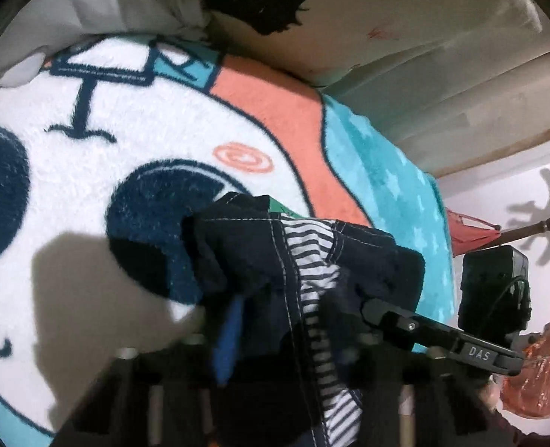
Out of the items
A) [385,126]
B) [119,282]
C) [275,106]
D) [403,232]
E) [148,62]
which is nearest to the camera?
[119,282]

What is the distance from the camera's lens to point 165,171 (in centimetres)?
12.8

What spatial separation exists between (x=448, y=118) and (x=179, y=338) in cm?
51.5

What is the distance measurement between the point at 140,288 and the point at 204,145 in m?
0.101

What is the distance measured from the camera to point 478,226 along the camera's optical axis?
0.642m

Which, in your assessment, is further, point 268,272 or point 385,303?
point 385,303

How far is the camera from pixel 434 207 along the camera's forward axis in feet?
1.607

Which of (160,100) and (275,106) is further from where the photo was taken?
(275,106)

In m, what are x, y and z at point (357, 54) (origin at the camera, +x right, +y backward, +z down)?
(0.080, -0.174, -0.170)

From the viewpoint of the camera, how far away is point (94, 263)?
92mm

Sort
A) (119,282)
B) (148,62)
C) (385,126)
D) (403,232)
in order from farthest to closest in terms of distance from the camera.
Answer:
1. (385,126)
2. (403,232)
3. (148,62)
4. (119,282)

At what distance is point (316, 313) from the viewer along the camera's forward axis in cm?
10.2

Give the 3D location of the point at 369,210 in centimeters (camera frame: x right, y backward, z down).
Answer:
(11.1, -25.6, -1.7)

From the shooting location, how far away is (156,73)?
0.134 metres

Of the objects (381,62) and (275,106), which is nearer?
(275,106)

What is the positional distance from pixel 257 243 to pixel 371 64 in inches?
11.25

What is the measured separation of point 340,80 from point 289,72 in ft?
0.284

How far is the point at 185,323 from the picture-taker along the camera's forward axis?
0.112m

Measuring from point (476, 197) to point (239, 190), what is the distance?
3.873 ft

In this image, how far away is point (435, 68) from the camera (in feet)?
0.704

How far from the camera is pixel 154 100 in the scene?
131 millimetres

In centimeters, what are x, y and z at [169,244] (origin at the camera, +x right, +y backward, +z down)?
(-5.9, -12.0, 1.1)

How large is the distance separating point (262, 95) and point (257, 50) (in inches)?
2.32
